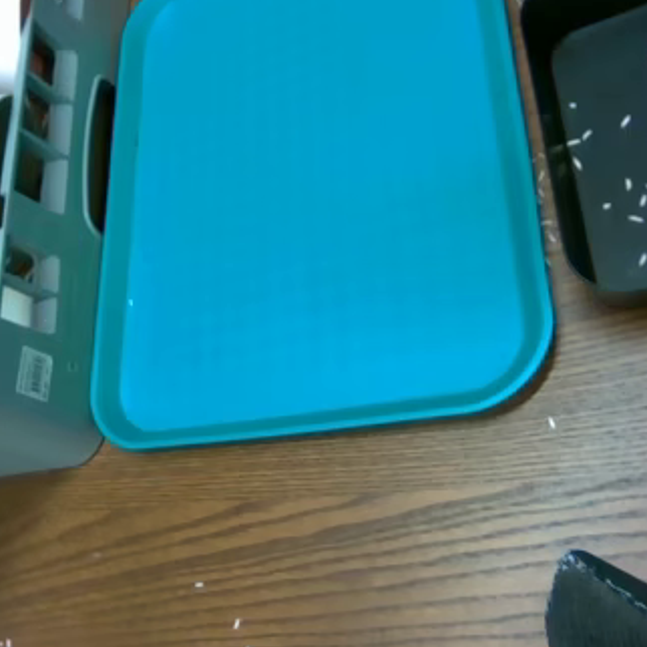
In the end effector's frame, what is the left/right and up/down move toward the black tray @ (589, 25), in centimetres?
It's 19.6 centimetres right and 8.4 centimetres up.
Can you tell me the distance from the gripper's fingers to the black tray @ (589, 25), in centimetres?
39.4 centimetres from the fingertips.
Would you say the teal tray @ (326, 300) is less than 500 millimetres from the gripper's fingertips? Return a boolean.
true
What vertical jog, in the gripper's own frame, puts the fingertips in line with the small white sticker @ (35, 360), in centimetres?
Go 11.7 centimetres down.
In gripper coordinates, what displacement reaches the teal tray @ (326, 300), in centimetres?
You'd move 5.5 centimetres right, 7.1 centimetres down and 30.6 centimetres forward.
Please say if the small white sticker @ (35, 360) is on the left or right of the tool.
My answer: left.
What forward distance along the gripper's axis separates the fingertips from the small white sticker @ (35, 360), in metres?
0.314 metres forward.
